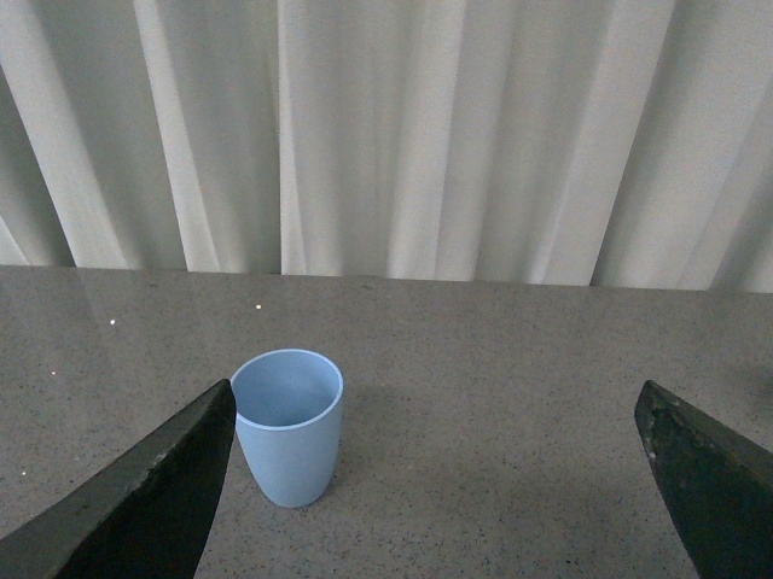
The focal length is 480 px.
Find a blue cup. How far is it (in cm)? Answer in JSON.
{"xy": [288, 391], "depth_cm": 39.1}
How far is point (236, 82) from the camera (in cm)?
56.8
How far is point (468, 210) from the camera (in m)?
0.63
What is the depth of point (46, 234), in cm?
68.8
